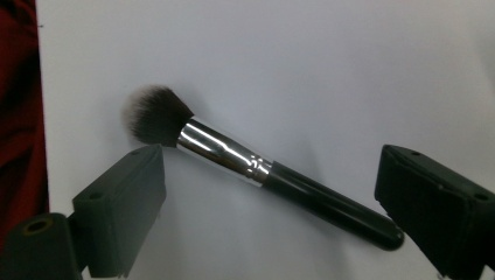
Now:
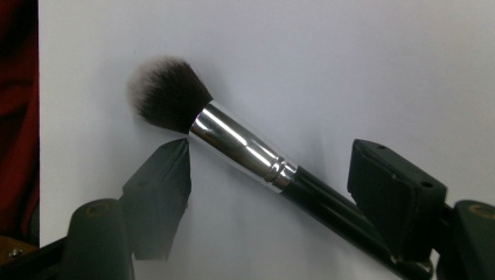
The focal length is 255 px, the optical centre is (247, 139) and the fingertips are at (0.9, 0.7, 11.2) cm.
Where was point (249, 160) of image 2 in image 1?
[230, 161]
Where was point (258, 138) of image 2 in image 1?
[237, 142]
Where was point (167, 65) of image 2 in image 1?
[153, 92]
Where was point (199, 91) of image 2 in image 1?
[181, 109]
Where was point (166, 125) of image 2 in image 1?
[156, 141]
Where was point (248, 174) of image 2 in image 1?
[231, 174]
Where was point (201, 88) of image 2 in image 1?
[183, 106]
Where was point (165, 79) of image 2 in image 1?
[152, 103]
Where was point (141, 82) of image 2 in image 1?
[132, 107]
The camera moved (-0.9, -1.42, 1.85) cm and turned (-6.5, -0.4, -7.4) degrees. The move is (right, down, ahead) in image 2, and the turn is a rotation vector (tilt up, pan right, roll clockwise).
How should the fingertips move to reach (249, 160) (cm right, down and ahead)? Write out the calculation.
Same point in image 1: (230, 161)
Lens distortion: small
Corrected for the turn = (230, 161) rotated by (6.5, 0.4, 7.4) degrees = (231, 130)
Disparity in y = 130 − 160 = -30 px
Pixels from centre = 130 − 139 = -9 px
Depth = (focal length × move down − pixels from centre × move ahead) ÷ disparity = (255 × (-1.42) − (-9) × 1.85) ÷ (-30) = (-362.1 − (-16.65)) ÷ (-30) = -345.45 ÷ (-30) = 11.5 cm
Right of the camera = (x − centre x) × depth ÷ focal length = (249 − 247) × 11.5 ÷ 255 = 0.1 cm
Down from the camera = (y − centre y) × depth ÷ focal length = (160 − 139) × 11.5 ÷ 255 = 0.9 cm
Offset = (right, down, depth) − fingertips = (0.1, 0.9, 11.5) − (0.9, 0.7, 11.2) = (-0.8, 0.2, 0.3) cm
Between the fingers? yes
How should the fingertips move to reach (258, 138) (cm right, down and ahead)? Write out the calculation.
Same point in image 1: (237, 142)
Lens distortion: small
Corrected for the turn = (237, 142) rotated by (6.5, 0.4, 7.4) degrees = (240, 112)
Disparity in y = 112 − 138 = -26 px
Pixels from centre = 112 − 139 = -27 px
Depth = (focal length × move down − pixels from centre × move ahead) ÷ disparity = (255 × (-1.42) − (-27) × 1.85) ÷ (-26) = (-362.1 − (-49.95)) ÷ (-26) = -312.15 ÷ (-26) = 12.0 cm
Right of the camera = (x − centre x) × depth ÷ focal length = (258 − 247) × 12.0 ÷ 255 = 0.5 cm
Down from the camera = (y − centre y) × depth ÷ focal length = (138 − 139) × 12.0 ÷ 255 = 0.0 cm
Offset = (right, down, depth) − fingertips = (0.5, 0.0, 12.0) − (0.9, 0.7, 11.2) = (-0.4, -0.7, 0.8) cm
Between the fingers? maybe
